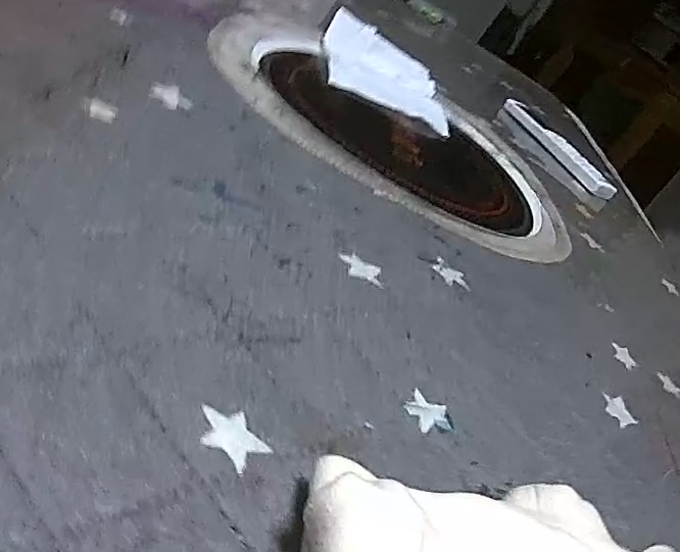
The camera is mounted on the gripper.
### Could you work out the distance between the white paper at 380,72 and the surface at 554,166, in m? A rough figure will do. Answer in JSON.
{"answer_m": 0.22}

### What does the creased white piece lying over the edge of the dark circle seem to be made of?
Paper, by the look of it

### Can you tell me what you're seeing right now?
I see a scuffed grey surface with pale stars on it, a dark round inset with a light rim, a creased white piece lying partly over it, and a long white bar nearby.

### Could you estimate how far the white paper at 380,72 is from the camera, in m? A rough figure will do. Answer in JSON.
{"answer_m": 0.66}

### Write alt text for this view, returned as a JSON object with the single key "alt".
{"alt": "Tilted view of a worn grey surface with white stars, a dark round inset, a creased white piece and a white bar"}

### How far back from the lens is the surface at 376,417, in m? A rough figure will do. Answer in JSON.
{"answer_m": 0.28}

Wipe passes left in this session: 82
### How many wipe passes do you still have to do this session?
82 wipe passes

